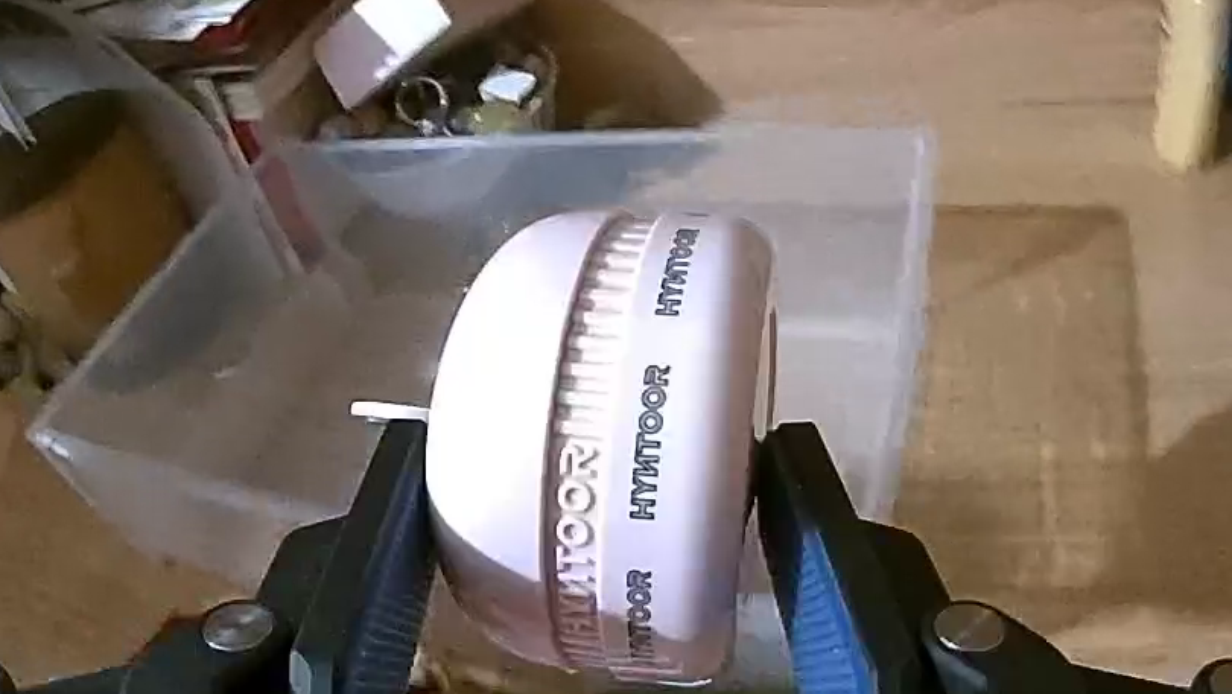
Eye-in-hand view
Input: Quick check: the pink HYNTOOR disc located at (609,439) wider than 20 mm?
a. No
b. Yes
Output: b. Yes
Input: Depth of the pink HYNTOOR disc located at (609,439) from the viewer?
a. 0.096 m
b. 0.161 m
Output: a. 0.096 m
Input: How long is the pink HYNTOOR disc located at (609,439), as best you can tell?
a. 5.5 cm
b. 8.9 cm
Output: a. 5.5 cm
